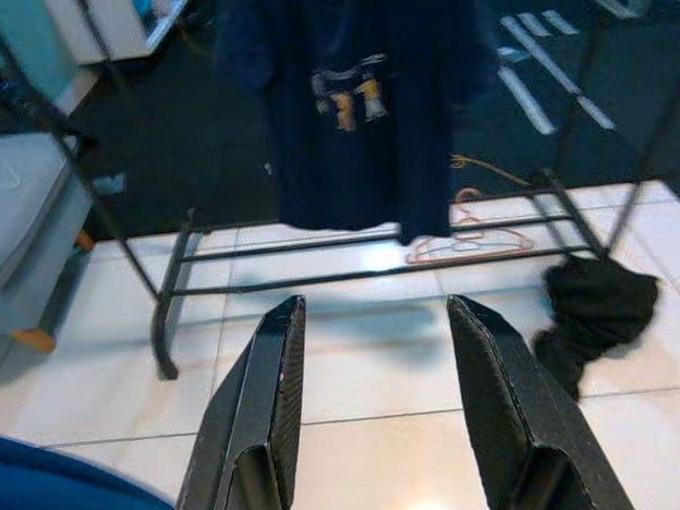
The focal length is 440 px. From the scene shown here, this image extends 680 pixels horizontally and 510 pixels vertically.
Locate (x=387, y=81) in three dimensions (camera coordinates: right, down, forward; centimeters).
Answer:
(7.1, -25.9, 65.3)

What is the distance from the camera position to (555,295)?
1017 millimetres

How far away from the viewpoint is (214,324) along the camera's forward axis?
1120 millimetres

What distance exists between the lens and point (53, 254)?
1.059 meters

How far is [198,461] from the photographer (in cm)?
7.1

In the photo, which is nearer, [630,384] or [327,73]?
[327,73]

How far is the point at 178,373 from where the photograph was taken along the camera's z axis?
1.029 m

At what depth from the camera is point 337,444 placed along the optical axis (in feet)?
2.921

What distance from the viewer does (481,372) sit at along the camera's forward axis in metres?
0.089

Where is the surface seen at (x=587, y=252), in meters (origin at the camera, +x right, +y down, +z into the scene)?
(0.590, -0.007, 1.048)

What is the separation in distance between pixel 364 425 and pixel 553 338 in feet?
1.459

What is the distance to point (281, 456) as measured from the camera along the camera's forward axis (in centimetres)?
7.5

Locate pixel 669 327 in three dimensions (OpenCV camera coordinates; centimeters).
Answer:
(74.5, 16.4, 99.8)

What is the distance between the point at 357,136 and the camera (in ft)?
2.387

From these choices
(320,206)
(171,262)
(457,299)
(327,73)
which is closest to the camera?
(457,299)

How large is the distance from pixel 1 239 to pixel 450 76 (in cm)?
91.2

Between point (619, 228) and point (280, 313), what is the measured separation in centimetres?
98.7

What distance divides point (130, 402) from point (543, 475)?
1.090 metres

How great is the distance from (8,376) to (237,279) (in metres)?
0.590

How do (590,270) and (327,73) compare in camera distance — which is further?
(590,270)

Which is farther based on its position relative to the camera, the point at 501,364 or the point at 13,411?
the point at 13,411

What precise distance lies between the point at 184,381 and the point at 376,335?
0.455 meters

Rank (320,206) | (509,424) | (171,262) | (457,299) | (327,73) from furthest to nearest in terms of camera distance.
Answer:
(171,262) > (320,206) > (327,73) > (457,299) > (509,424)
